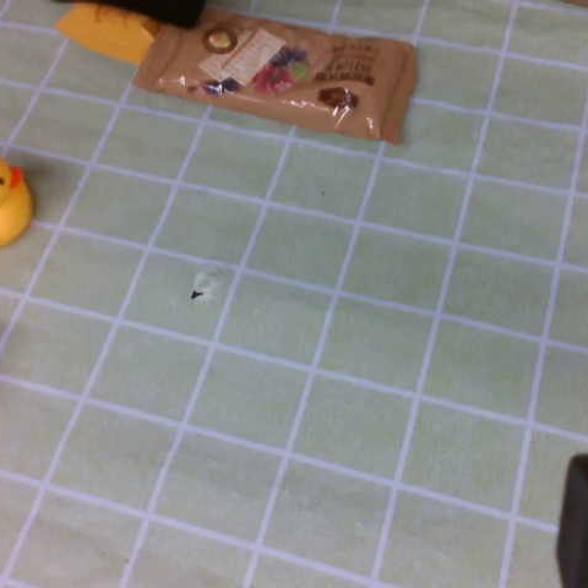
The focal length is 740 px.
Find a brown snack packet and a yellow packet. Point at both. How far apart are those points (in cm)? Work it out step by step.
Brown snack packet: pixel (309, 79), depth ~ 38.3 cm
Yellow packet: pixel (116, 33), depth ~ 40.8 cm
Difference in the image plane ~ 11.0 cm
Depth difference = 40.8 - 38.3 = 2.5 cm
Total distance = sqrt(difference in the image plane**2 + depth difference**2) = sqrt(11.0**2 + 2.5**2) = 11.3 cm
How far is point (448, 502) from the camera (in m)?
0.30
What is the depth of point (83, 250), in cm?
36.6
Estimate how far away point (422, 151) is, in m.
0.38
